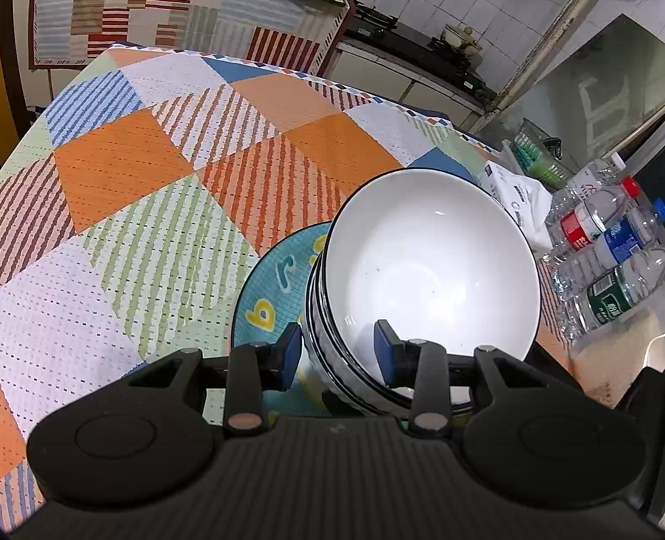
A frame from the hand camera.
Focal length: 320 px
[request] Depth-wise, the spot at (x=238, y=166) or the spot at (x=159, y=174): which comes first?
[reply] spot at (x=159, y=174)
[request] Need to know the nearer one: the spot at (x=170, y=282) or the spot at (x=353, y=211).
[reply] spot at (x=353, y=211)
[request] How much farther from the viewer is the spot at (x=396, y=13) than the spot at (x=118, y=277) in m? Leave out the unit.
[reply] 0.963
